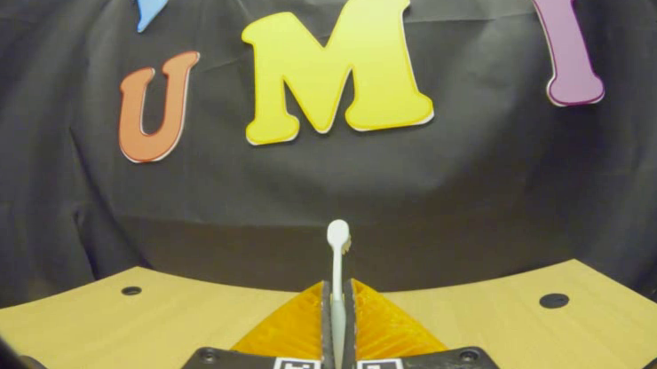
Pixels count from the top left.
By my estimate, point (446, 51) is four hundred eight millimetres from the camera.
Of the two, point (142, 182) and point (268, 356), the one nearest the camera is point (268, 356).
distance from point (558, 11) to point (268, 356) is roughly six hundred seventy millimetres
Looking at point (418, 341) and point (558, 11), the one further back is point (558, 11).
By my estimate, point (395, 77) is four hundred thirty-nine millimetres from the camera.
The distance from the camera to point (475, 16) is three hundred eighty-one millimetres.
